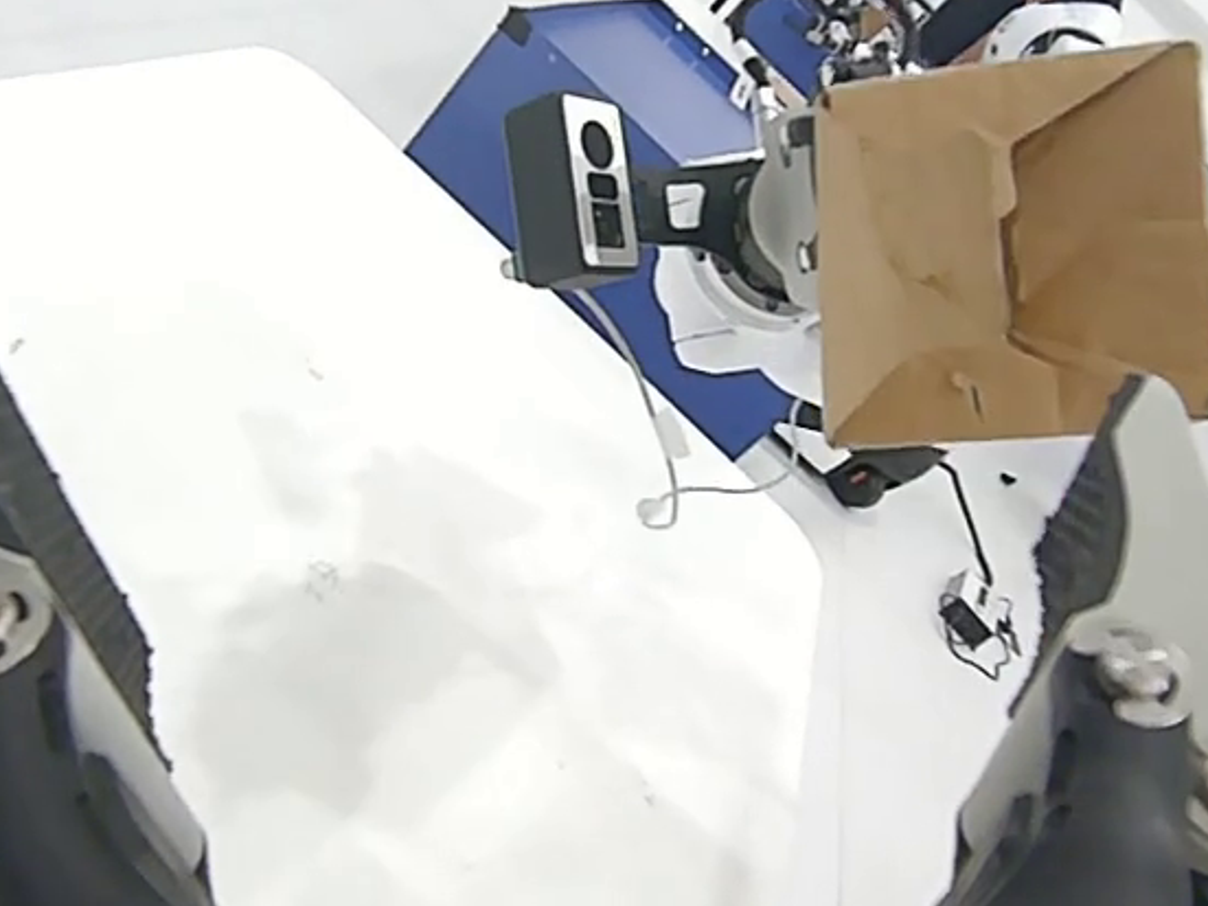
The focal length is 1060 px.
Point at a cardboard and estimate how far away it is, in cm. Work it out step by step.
Pixel: (1018, 244)
Endpoints: (998, 66), (1029, 436)
Span in pixels = sqrt((1029 - 998)^2 + (436 - 66)^2) = 371 px
True span: about 8.0 cm
Distance = focal length * true span / span in pixels = 1060 * 8.0 / 371 = 22.9 cm
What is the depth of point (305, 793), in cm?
39.2
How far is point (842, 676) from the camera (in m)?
2.318
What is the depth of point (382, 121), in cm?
257.6
